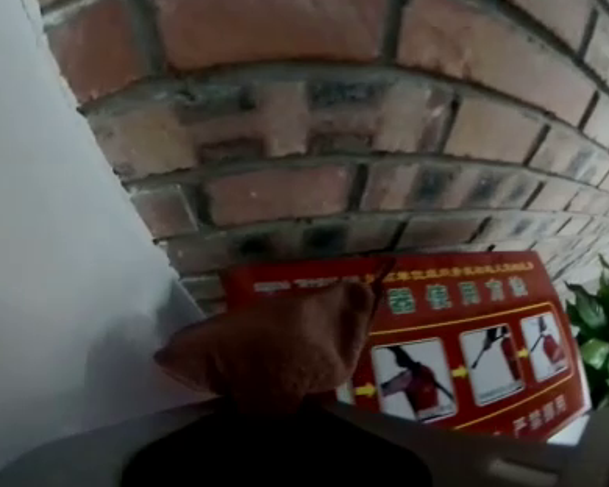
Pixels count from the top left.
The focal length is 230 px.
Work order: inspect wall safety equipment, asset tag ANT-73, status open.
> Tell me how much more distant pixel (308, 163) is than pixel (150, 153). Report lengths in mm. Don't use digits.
Thirty-six millimetres.
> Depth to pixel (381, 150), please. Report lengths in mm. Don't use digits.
One hundred sixty-nine millimetres.
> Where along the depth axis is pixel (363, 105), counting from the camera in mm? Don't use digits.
One hundred forty-one millimetres.
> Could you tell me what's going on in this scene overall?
A dark gripper at the bottom of the view appears to be holding a soft brownish-red piece of fabric. Behind it, a red panel with Chinese text and step-by-step pictures of a fire extinguisher being used stands against a brick wall. Green leaves show at the right edge, and a white surface fills the left side.
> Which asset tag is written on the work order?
ANT-73
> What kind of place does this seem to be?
It looks like a spot beside a brick wall, with a plain white surface on the left.
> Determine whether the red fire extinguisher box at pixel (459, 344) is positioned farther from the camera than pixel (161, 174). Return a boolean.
True
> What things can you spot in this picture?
I can see a brownish-red piece of fabric, a red panel with Chinese writing and pictures, some green leaves, a brick wall and a pale white surface.
